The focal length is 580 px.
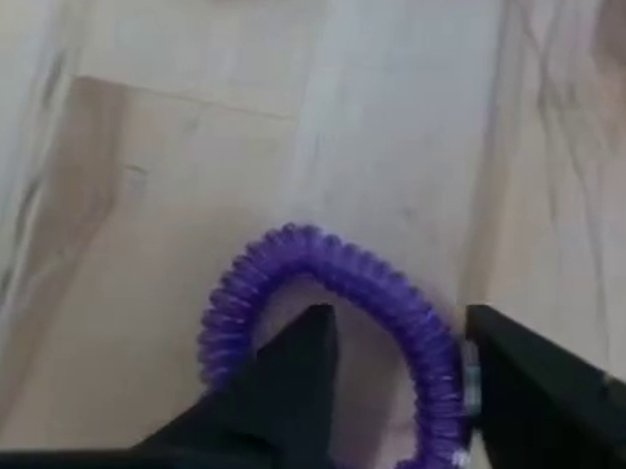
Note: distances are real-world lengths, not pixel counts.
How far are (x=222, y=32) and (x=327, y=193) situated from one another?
0.035m

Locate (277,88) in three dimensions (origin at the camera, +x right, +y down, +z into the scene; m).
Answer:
(-0.006, -0.027, 0.107)

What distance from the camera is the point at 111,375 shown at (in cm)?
10.2

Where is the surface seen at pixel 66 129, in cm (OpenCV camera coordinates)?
(-4.3, -1.9, 10.5)

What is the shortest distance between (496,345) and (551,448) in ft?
0.064

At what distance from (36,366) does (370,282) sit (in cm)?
5.9

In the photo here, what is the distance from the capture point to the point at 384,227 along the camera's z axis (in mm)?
106

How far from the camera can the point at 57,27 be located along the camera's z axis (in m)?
0.106

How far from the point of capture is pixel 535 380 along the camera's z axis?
0.239ft

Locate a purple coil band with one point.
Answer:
(436, 373)

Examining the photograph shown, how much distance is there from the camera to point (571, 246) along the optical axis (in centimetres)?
10.8

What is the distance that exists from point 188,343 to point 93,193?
31mm

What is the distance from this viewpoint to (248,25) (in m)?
0.108

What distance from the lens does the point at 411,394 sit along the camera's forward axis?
104mm

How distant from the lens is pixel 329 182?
106mm
